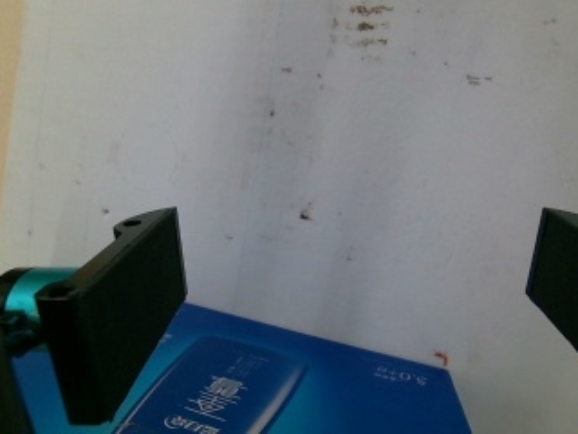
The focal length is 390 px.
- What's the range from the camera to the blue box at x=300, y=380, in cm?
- 21.5 cm
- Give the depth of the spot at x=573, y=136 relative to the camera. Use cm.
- 23.7 cm
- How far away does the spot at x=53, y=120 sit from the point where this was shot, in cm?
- 32.2 cm
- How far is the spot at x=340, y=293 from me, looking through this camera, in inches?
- 11.0 in
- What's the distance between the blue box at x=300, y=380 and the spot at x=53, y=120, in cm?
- 27.4 cm
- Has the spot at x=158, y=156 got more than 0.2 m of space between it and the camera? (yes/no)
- Yes
